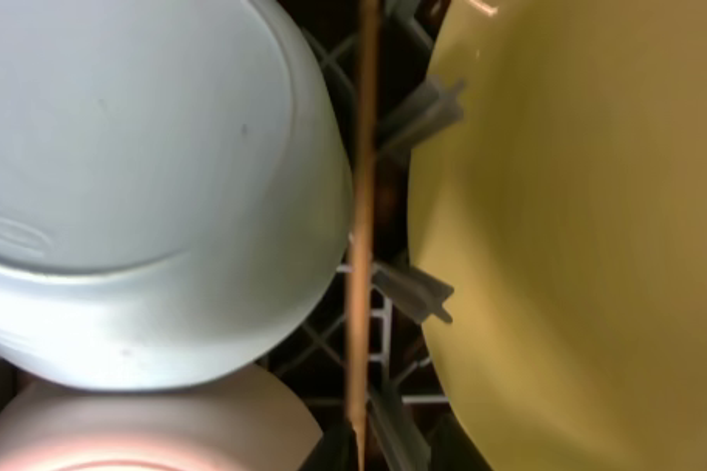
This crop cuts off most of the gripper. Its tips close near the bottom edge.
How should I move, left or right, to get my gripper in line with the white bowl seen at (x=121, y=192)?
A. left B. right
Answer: A.
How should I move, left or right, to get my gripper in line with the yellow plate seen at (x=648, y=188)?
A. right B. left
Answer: A.
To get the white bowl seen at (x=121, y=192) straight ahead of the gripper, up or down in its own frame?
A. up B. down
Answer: A.
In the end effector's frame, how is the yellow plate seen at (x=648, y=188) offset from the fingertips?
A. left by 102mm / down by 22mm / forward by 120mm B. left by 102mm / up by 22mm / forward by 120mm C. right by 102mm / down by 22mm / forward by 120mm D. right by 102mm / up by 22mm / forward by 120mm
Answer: D.
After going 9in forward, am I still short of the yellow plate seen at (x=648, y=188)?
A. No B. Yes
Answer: A.
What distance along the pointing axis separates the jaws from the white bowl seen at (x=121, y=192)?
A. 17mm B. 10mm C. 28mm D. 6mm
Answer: C.
